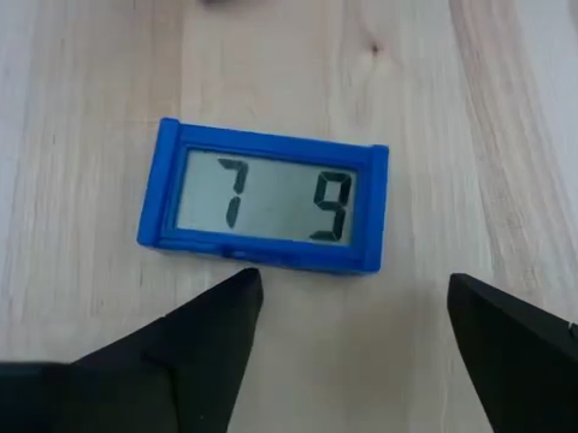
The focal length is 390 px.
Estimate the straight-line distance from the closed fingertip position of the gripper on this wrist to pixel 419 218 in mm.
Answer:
31

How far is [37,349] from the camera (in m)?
0.106

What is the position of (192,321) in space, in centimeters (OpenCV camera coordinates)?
(-1.8, 2.0, 7.4)

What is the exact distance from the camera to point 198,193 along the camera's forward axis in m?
0.108

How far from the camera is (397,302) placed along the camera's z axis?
0.111 m

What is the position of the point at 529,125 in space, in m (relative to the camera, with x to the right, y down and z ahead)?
(0.080, -0.030, 0.125)

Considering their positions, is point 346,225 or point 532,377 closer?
point 532,377

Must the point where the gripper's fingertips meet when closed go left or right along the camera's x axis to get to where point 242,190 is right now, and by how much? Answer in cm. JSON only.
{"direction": "left", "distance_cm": 3.0}

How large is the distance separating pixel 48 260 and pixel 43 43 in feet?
0.227

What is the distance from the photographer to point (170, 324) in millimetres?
73

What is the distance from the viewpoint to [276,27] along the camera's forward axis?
0.131 metres

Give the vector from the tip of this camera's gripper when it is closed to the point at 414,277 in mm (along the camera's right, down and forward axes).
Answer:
(19, -2, 4)

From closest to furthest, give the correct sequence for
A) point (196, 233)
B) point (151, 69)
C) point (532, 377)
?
point (532, 377) < point (196, 233) < point (151, 69)

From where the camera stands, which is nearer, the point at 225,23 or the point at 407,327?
the point at 407,327

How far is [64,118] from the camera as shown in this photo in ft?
0.400

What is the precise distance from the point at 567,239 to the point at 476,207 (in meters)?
0.031

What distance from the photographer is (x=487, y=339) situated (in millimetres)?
82

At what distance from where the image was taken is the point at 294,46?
0.130m

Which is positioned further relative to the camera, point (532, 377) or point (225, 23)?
point (225, 23)

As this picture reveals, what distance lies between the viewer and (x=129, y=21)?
0.428 ft

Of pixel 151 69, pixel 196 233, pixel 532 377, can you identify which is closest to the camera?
pixel 532 377

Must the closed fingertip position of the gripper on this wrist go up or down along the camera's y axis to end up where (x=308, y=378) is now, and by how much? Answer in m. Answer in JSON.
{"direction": "down", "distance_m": 0.024}

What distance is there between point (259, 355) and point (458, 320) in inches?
2.10

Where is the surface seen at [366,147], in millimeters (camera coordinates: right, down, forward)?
(22, -20, 111)

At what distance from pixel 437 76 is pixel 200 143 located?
3.20 inches

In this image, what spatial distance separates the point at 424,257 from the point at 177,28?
108mm

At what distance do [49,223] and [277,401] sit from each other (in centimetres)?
8.1
